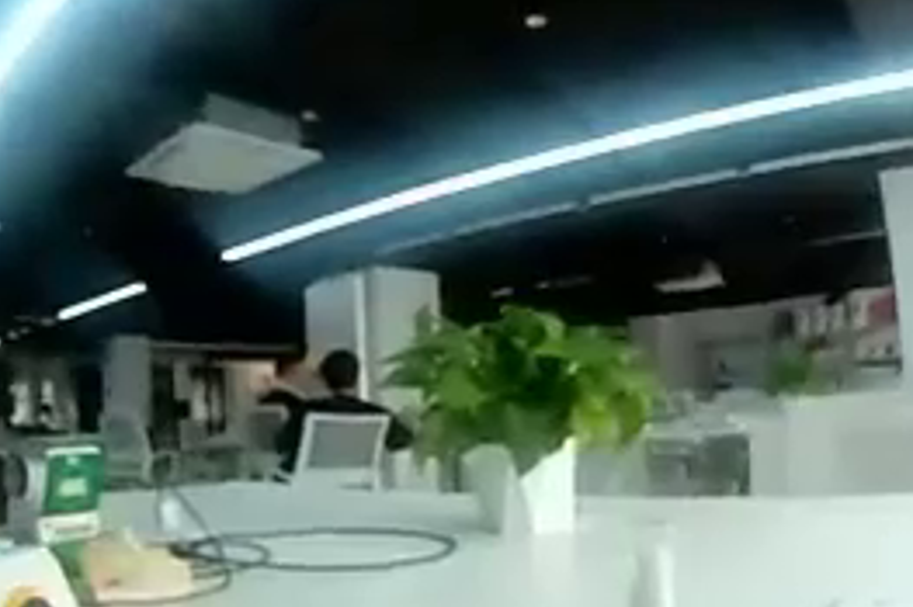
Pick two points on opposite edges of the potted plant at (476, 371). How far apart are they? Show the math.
Physical span ≈ 26.7 cm
Opposite edges: (420, 329), (573, 443)
Span in the image = √((573 - 420)² + (443 - 329)²) = 191 px
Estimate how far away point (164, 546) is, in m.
0.95
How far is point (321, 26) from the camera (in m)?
3.04
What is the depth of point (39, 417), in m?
5.06
